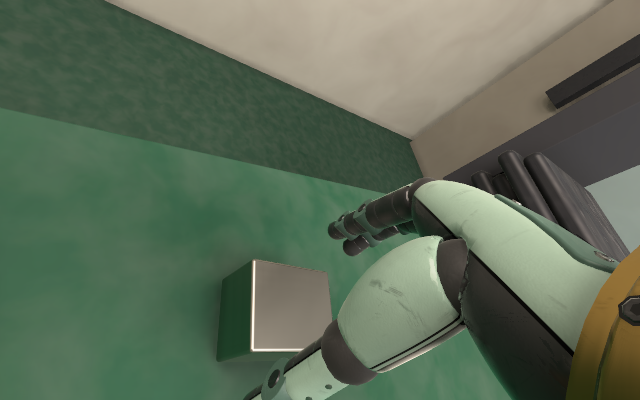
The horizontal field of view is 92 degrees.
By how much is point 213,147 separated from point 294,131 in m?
0.502

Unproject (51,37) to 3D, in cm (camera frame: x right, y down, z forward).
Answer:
(-85.3, -51.6, 98.4)

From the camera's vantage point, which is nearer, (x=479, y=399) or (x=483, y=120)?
(x=479, y=399)

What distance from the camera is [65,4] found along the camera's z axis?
1.071m

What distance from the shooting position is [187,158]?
0.223 metres

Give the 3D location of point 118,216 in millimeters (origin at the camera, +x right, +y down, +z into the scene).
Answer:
(-114, 9, 176)

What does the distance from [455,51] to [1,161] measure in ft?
6.907

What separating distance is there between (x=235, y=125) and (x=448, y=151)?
5.288ft

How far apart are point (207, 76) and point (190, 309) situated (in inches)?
54.94

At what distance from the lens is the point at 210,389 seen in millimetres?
166

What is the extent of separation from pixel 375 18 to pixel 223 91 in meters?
0.820

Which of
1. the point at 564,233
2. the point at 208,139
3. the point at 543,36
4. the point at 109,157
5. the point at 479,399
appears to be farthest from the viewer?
the point at 543,36

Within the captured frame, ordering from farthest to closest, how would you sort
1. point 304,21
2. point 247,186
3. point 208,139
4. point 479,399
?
point 304,21 → point 208,139 → point 479,399 → point 247,186

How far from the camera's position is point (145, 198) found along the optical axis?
190mm

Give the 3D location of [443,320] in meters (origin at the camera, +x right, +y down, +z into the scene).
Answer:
(0.028, 0.028, 0.071)

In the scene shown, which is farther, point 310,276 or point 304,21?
point 304,21

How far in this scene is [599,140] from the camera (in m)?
0.439

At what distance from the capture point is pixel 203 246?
0.200 m

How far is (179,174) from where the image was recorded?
21.3 centimetres

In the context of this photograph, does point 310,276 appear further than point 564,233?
Yes

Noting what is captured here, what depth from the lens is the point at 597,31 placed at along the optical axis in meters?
1.713

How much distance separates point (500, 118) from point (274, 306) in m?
2.304

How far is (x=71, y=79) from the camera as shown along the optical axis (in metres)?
0.964
